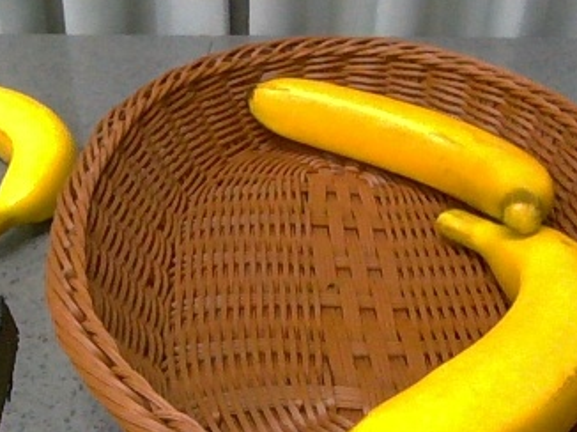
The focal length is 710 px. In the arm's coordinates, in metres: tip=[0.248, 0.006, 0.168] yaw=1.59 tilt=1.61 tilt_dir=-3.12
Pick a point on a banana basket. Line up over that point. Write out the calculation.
Banana basket: at (82, 259)
Spot straight below the gripper: below the picture
Error right in the picture ≈ -0.063 m
Error up in the picture ≈ 0.137 m
Picture right, in the arm's axes = (cos(yaw), sin(yaw)) = (cos(1.59), sin(1.59)) = (-0.019, 1.000)
Picture up, in the arm's axes = (-sin(yaw), cos(yaw)) = (-1.000, -0.019)
Move = error right · picture right + error up · picture up = -0.063 · (-0.019, 1.000) + 0.137 · (-1.000, -0.019) = (-0.136, -0.066) m
Target = tip + move = (0.248, 0.006) + (-0.136, -0.066) = (0.112, -0.060) m
Distance to move = √((-0.136)² + (-0.066)²) = 0.151 m
Lined up already (within 0.02 m)? 0.151 ≥ 0.02, so no
